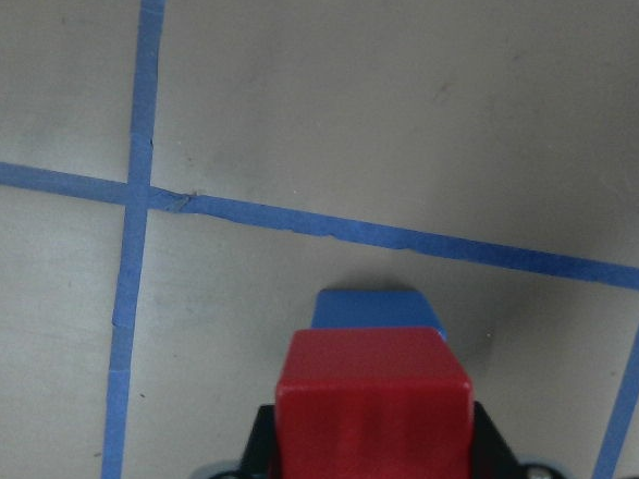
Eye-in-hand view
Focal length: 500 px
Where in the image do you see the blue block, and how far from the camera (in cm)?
[372, 309], 20.4 centimetres
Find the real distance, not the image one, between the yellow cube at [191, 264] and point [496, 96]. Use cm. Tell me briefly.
I can't find the yellow cube in this picture.
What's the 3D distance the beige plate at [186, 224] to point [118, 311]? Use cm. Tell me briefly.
I don't see any beige plate in this image.
